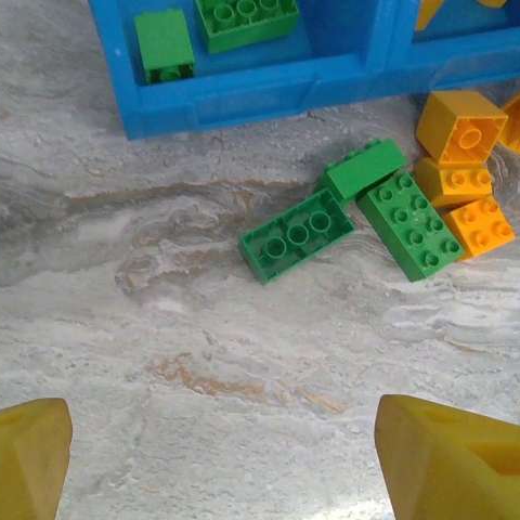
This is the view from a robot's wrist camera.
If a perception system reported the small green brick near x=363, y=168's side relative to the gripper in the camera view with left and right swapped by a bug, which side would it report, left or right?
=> left
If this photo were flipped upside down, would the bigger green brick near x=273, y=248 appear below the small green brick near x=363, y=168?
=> no
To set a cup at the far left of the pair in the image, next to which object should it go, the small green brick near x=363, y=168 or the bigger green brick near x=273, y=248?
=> the bigger green brick
